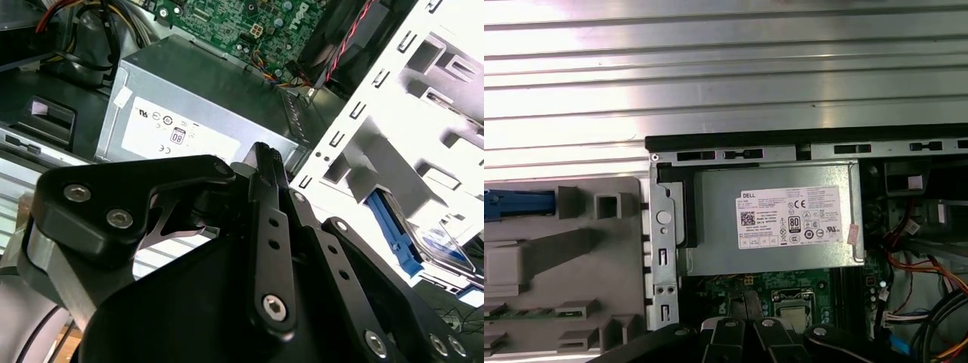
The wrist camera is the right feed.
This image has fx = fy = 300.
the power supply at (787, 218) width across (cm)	7.7
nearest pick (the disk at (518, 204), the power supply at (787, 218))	power supply
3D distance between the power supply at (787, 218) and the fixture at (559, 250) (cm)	22.8
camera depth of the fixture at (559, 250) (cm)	29.7
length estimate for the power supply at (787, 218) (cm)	12.0
